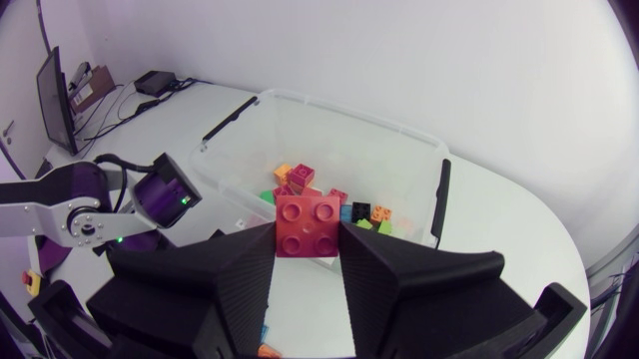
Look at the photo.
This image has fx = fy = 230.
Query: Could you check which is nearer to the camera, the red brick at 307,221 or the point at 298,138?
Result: red brick at 307,221
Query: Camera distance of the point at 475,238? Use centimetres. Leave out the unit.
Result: 34.0
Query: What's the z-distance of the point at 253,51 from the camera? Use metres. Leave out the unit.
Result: 0.579
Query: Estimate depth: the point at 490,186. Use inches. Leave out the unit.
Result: 16.4
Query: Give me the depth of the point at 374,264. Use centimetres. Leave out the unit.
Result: 5.8
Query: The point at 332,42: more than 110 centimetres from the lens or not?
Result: No.
